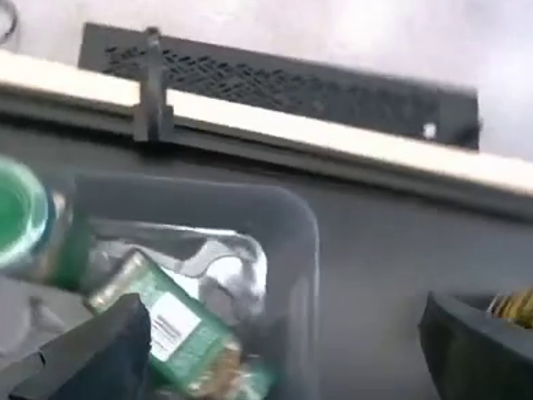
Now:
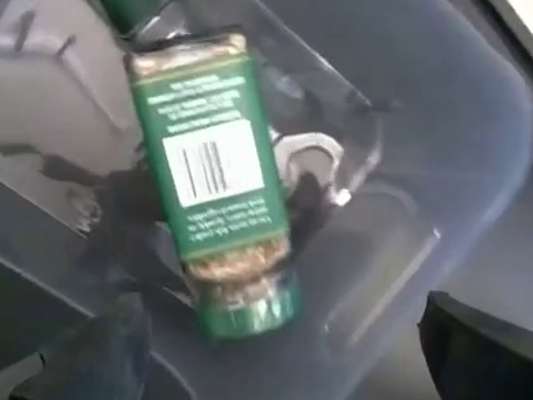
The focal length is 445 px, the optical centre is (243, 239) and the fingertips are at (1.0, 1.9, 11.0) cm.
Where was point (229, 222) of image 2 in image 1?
[195, 353]
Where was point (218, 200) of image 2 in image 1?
[181, 345]
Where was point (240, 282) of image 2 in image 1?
[225, 383]
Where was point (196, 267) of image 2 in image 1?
[196, 392]
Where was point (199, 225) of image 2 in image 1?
[181, 366]
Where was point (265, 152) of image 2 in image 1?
[188, 301]
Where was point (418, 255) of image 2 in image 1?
[304, 297]
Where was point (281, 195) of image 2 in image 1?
[213, 317]
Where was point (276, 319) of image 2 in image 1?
[261, 390]
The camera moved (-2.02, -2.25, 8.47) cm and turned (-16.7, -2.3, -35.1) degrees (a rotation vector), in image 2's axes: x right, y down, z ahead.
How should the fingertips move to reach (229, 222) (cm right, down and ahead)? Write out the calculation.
In image 1: (195, 353)
Lens distortion: small
Corrected for the turn = (195, 353) rotated by (16.7, 2.3, 35.1) degrees = (196, 187)
Disparity in y = 187 - 222 = -35 px
Pixels from centre = 187 - 239 = -52 px
Depth = (focal length · move down - pixels from centre · move ahead) / disparity = (445 · (-2.25) - (-52) · 8.47) / (-35) = (-1001.25 - (-440.44)) / (-35) = -560.81 / (-35) = 16.0 cm
Right of the camera = (x - centre x) · depth / focal length = (229 - 243) · 16.0 / 445 = -0.5 cm
Down from the camera = (y - centre y) · depth / focal length = (222 - 239) · 16.0 / 445 = -0.6 cm
From the fingertips = (right, down, depth) - fingertips = (-0.5, -0.6, 16.0) - (1.0, 1.9, 11.0) = (-1.5, -2.5, 5.0) cm
Would the fingertips close on that exact spot? no
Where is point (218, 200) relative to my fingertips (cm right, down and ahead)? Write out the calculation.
In image 1: (181, 345)
Lens distortion: small
Corrected for the turn = (181, 345) rotated by (16.7, 2.3, 35.1) degrees = (189, 173)
Disparity in x = 189 - 218 = -29 px
Pixels from centre = 189 - 243 = -54 px
Depth = (focal length · move right - pixels from centre · move ahead) / disparity = (445 · (-2.02) - (-54) · 8.47) / (-29) = (-898.9 - (-457.38)) / (-29) = -441.52 / (-29) = 15.2 cm
Right of the camera = (x - centre x) · depth / focal length = (218 - 243) · 15.2 / 445 = -0.9 cm
Down from the camera = (y - centre y) · depth / focal length = (200 - 239) · 15.2 / 445 = -1.3 cm
From the fingertips = (right, down, depth) - fingertips = (-0.9, -1.3, 15.2) - (1.0, 1.9, 11.0) = (-1.9, -3.2, 4.2) cm
Would the fingertips close on that exact spot? no
